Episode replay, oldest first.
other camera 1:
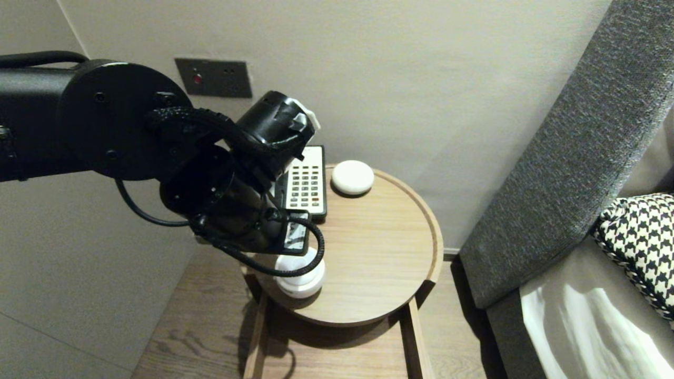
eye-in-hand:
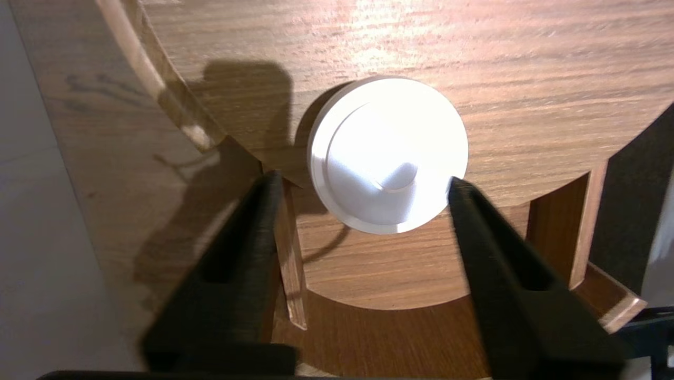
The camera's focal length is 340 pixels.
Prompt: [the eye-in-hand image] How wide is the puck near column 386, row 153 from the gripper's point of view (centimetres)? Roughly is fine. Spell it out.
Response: Seven centimetres.

